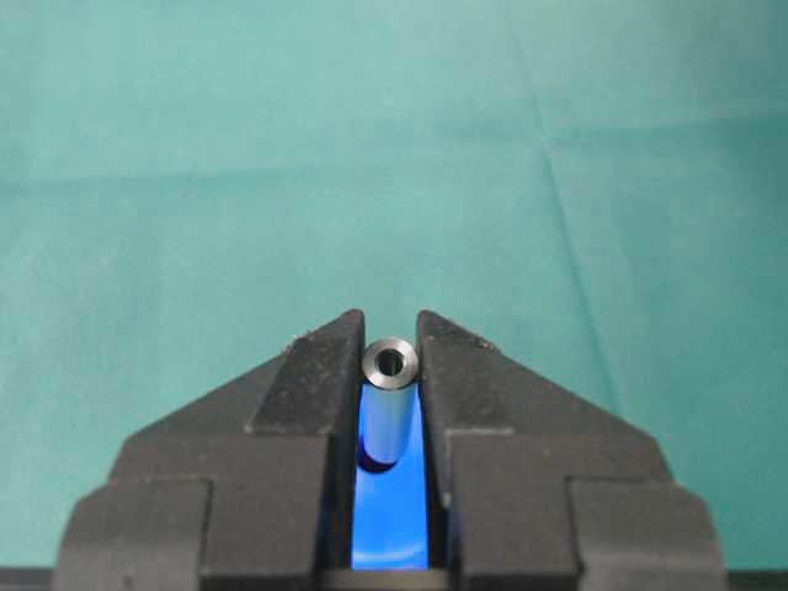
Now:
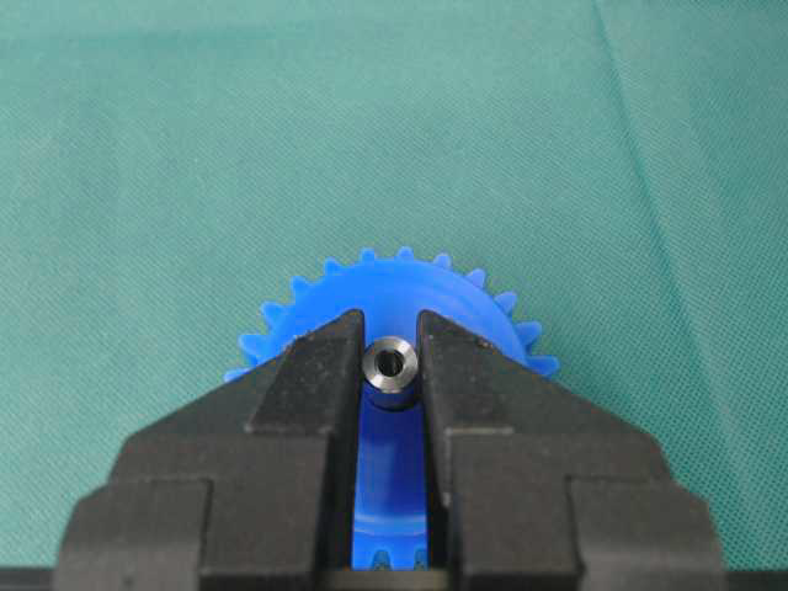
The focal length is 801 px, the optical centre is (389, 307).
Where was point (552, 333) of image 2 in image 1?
hidden
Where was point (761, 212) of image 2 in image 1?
[677, 317]
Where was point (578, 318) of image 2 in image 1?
hidden
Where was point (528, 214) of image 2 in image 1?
[491, 321]
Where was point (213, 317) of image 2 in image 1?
hidden
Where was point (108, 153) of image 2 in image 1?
[153, 273]
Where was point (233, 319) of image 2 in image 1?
hidden
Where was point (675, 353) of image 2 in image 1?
hidden
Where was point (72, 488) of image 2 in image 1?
hidden
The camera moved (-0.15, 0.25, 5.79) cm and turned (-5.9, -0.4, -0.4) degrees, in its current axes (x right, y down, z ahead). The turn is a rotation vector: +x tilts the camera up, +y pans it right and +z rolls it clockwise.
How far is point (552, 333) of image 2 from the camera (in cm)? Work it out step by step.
In image 1: hidden, so can't triangulate
Estimated depth ≈ 22.4 cm
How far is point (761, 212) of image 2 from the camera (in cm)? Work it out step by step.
In image 1: (677, 317)
Lens distortion: small
Corrected for the turn = (677, 317) rotated by (5.9, 0.4, 0.4) degrees = (685, 236)
Shift in x = 685 - 761 = -76 px
Pixels from centre = 685 - 389 = 296 px
Depth = (focal length · move right - pixels from centre · move ahead) / shift = (801 · (-0.15) - 296 · 5.79) / (-76) = (-120.15 - 1713.84) / (-76) = -1833.99 / (-76) = 24.1 cm
